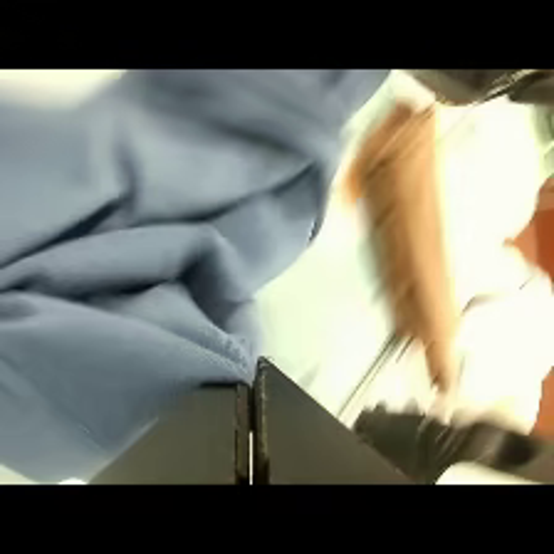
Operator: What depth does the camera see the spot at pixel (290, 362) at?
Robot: about 52.7 centimetres
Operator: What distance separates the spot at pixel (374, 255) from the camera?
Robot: about 66.0 centimetres
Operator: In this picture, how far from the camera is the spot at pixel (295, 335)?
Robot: about 53.5 centimetres
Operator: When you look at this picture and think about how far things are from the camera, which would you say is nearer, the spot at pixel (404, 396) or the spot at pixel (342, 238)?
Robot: the spot at pixel (342, 238)
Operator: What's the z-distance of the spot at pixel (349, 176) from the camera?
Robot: about 61.4 centimetres
